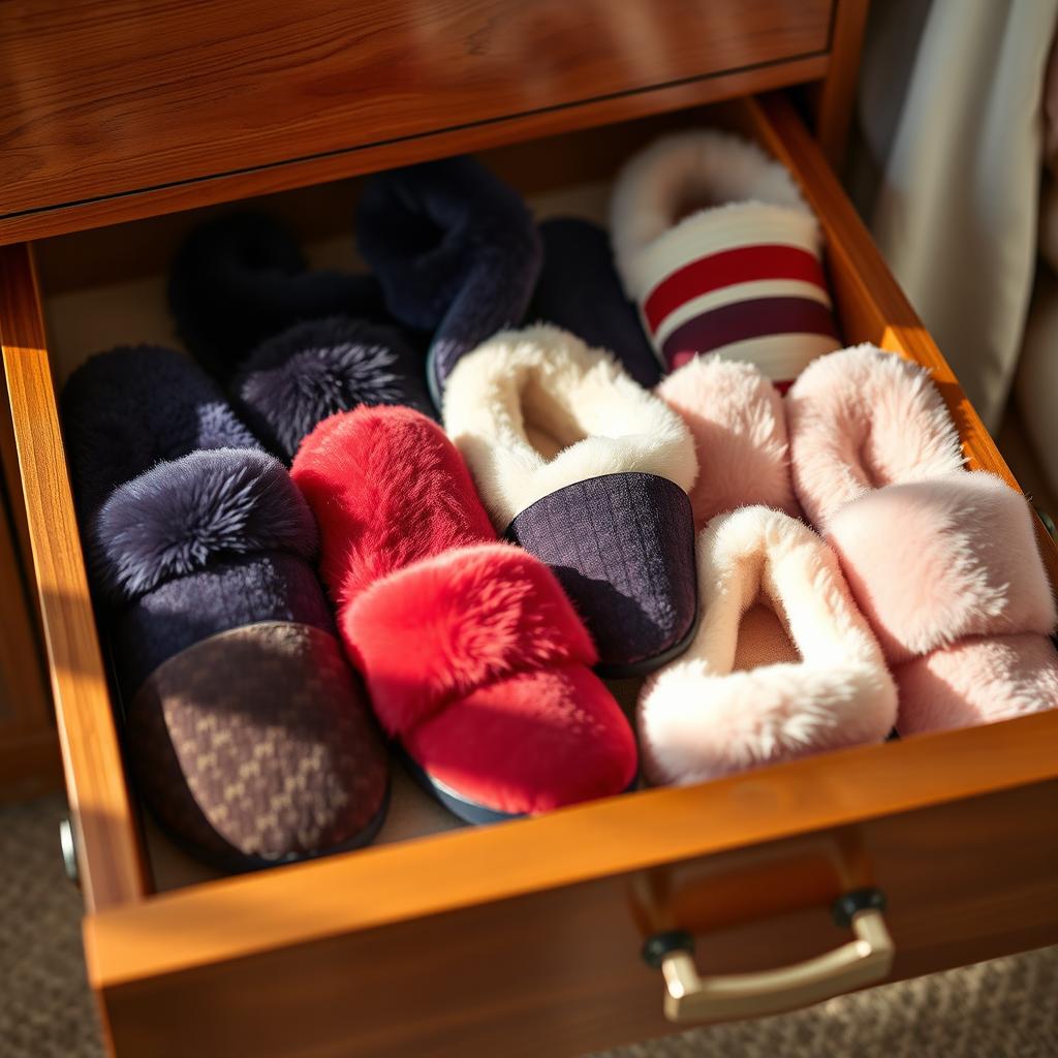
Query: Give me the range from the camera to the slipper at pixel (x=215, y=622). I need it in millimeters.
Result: roughly 860 millimeters
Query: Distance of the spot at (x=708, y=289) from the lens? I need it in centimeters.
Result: roughly 107.0 centimeters
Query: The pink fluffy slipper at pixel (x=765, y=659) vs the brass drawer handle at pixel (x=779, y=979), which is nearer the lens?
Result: the brass drawer handle
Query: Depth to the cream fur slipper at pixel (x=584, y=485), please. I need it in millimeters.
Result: roughly 926 millimeters
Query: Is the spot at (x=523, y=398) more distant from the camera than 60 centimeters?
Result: yes
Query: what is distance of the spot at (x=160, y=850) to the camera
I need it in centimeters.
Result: roughly 83.3 centimeters
